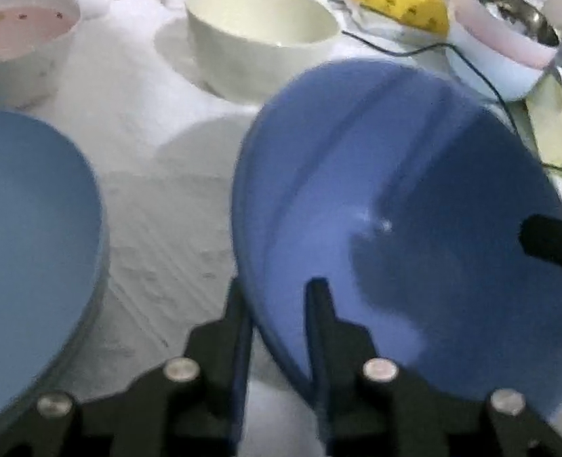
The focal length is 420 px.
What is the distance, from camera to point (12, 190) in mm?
193

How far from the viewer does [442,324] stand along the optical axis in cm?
19.7

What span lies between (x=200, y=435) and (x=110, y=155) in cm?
21.2

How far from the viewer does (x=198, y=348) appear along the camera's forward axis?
0.295 ft

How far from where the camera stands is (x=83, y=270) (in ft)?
0.57

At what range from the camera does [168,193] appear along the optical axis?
0.23m

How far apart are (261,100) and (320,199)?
12.9cm

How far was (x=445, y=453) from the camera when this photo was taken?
2.26 inches

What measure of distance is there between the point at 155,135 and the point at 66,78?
0.10 meters

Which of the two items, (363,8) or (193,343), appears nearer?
(193,343)

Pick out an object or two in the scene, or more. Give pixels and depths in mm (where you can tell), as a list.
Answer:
- cream bowl (264, 39)
- pink-lined bowl (6, 46): 258 mm
- dark blue plate (406, 226): 216 mm

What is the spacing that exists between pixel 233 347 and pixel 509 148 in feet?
0.57

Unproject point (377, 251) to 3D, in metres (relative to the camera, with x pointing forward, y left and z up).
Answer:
(0.211, -0.050, -0.012)

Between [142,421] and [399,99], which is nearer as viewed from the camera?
[142,421]

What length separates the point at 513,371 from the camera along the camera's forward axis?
15.1 cm

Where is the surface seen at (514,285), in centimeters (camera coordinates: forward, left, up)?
(18.3, -11.6, -3.1)

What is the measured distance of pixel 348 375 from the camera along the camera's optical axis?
81mm

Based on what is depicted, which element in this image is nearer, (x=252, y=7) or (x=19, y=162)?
(x=19, y=162)
